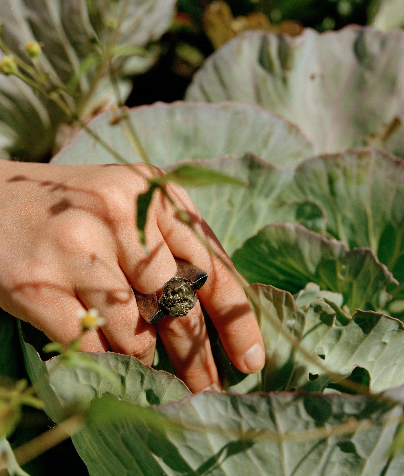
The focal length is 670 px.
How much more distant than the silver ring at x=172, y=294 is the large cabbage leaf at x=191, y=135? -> The large cabbage leaf at x=191, y=135 is farther by 10.0cm.
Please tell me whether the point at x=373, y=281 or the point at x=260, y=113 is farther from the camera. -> That's the point at x=260, y=113.
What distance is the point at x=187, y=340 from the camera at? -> Estimated at 24.1cm.
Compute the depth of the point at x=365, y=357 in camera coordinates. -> Roughly 23.4cm.
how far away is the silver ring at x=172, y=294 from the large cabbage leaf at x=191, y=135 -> Approximately 12.1cm.
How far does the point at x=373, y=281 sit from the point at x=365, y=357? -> Estimated: 4.2cm.
